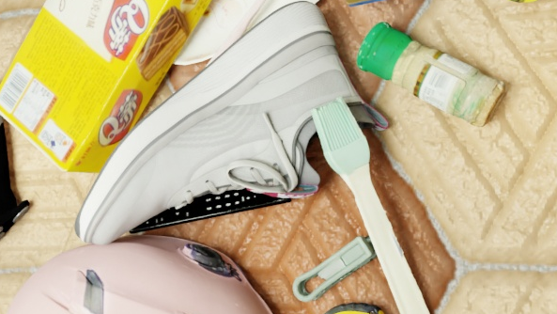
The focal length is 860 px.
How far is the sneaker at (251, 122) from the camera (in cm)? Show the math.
Opposite edges: (83, 241), (333, 35)
Real size across the view ~ 25.6 cm
Size in pixels = sqrt((333 - 83)**2 + (241 - 35)**2) = 324 px
Depth = focal length * real size / size in pixels = 860 * 25.6 / 324 = 68.0 cm
